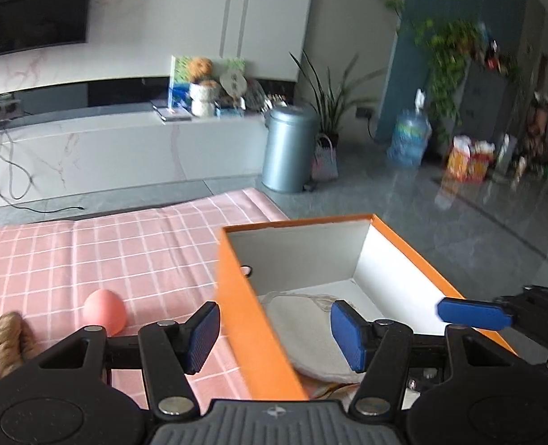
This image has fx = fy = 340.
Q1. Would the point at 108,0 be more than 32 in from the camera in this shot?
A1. Yes

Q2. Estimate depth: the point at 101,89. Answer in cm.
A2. 137.5 cm

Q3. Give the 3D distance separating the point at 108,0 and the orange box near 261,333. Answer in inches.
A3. 63.2 in

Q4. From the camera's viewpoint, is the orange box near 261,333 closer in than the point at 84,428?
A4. No

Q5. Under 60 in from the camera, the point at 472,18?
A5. No

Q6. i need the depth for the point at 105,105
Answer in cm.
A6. 142.3 cm

